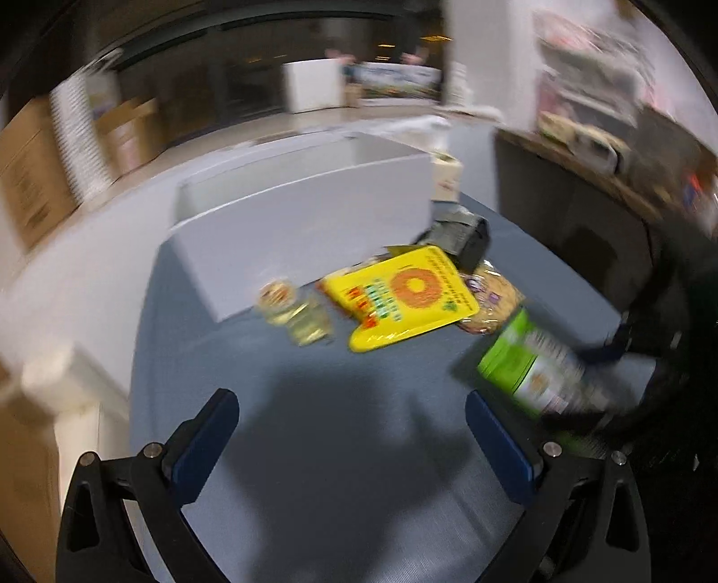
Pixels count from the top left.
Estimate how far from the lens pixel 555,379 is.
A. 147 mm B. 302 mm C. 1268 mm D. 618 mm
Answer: A
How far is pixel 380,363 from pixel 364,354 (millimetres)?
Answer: 17 mm
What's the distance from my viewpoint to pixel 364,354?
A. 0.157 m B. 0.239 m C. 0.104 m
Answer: B
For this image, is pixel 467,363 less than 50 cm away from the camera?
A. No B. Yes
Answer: B
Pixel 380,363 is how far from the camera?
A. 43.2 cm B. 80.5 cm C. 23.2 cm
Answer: C
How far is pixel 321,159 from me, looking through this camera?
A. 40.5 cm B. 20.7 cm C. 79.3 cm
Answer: A
